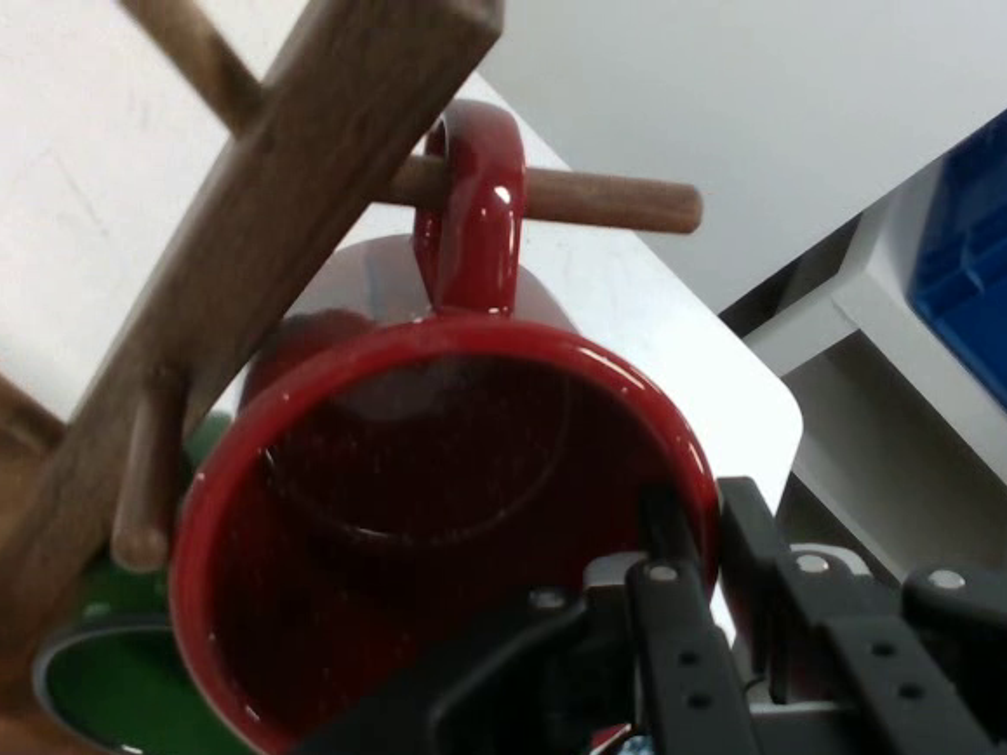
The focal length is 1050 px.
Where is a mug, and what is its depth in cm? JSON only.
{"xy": [416, 470], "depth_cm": 25.5}
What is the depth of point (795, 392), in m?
1.39
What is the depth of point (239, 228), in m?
0.19
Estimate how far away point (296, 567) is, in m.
0.23
